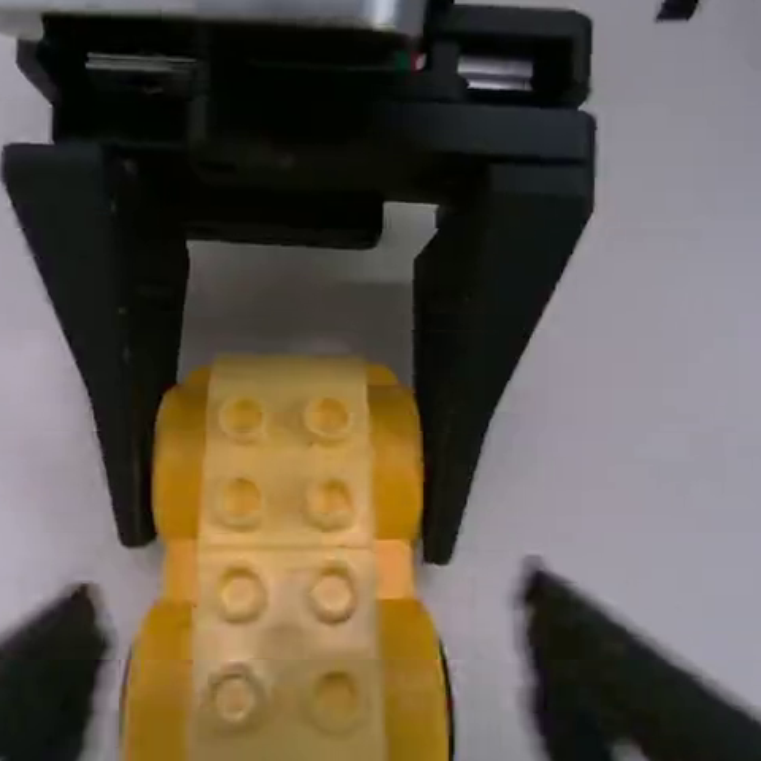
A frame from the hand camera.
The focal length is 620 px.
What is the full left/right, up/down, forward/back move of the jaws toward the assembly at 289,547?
left 0.4 cm; up 0.1 cm; forward 1.3 cm

